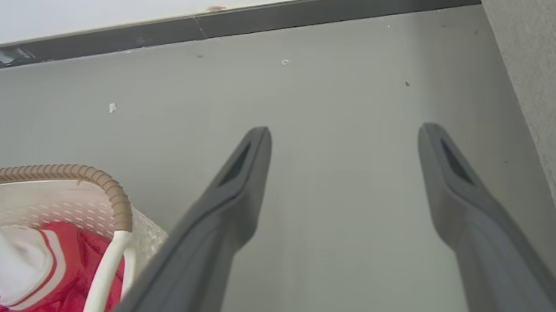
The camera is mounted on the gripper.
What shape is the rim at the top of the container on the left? Curved, with a rounded corner
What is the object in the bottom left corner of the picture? It is a white basket with a brown rim, holding red and white fabric-like items.
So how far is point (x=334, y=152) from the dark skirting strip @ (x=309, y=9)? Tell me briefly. Just about 206 millimeters.
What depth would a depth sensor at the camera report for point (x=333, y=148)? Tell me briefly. Its depth is about 411 millimeters.
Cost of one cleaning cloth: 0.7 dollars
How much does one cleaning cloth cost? 0.7 dollars
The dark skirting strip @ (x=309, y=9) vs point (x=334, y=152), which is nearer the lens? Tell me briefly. Point (x=334, y=152) is closer to the camera.
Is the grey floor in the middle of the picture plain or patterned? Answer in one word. Plain
